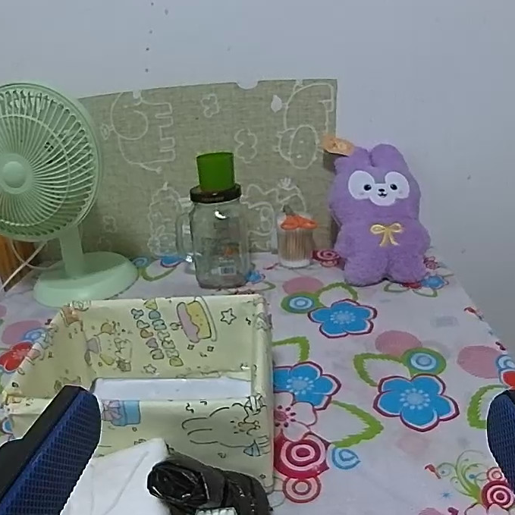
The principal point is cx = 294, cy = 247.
### Where in 3D space is the green desk fan, relative to the camera? Use the camera axes x right, y down, z forward and give the answer in inches.
(-12.7, -3.5, 20.2)

### With the camera at the origin and axes x right, y down, z forward, what are the coordinates of the purple plush rabbit in inches?
(4.9, -2.3, 25.4)

### What is the position of the green lid expressed in the camera frame? Axes: x right, y down, z forward. Answer in inches.
(-4.0, -4.6, 24.1)

